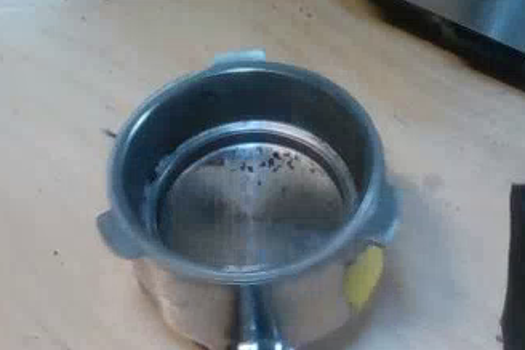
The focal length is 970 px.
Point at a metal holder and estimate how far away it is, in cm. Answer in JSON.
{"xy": [255, 197], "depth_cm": 22.6}
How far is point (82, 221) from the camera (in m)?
0.240
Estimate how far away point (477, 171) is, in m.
0.247
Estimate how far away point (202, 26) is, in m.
0.282
